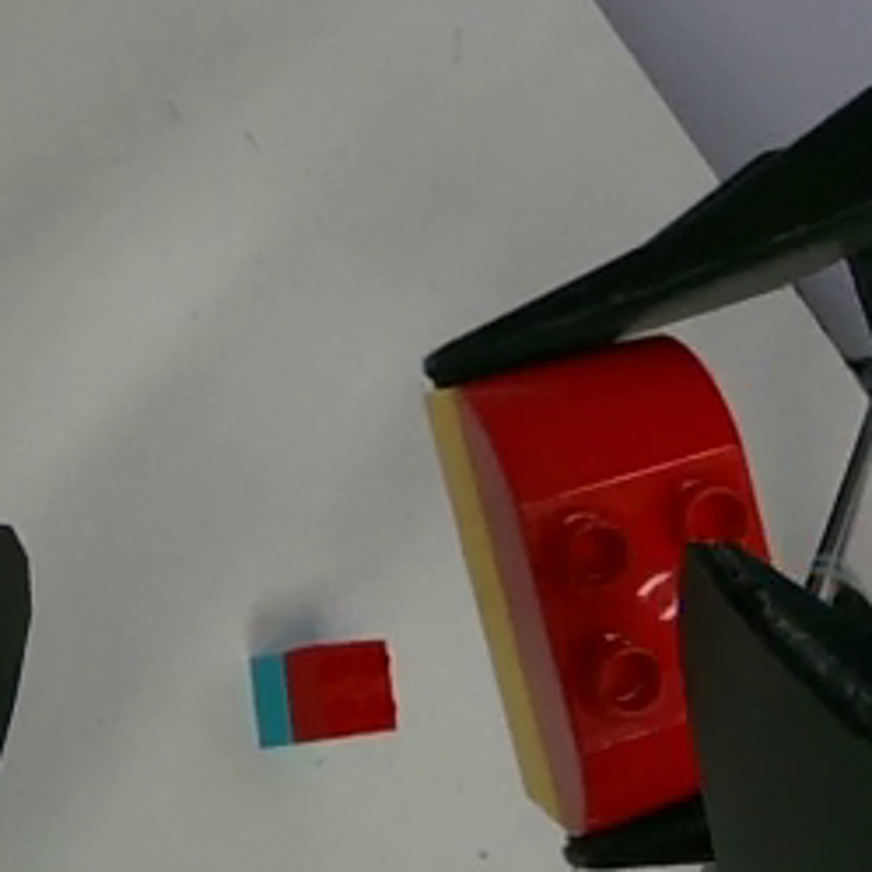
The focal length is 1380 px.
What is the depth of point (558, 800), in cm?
18.5
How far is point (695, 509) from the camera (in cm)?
17.2
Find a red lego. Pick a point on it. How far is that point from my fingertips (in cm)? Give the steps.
Where the fingertips would meet: pixel (346, 560), depth ~ 14.9 cm
Red lego: pixel (597, 460), depth ~ 17.2 cm
Forward = object depth - fingertip depth = 17.2 - 14.9 = 2.3 cm
Right of the fingertips ~ 3.0 cm
Down from the fingertips ~ -1.0 cm
Straight-line distance = sqrt(forward**2 + right**2 + down**2) = sqrt(2.3**2 + 3.0**2 + (-1.0)**2) = 3.9 cm
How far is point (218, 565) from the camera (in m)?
0.485
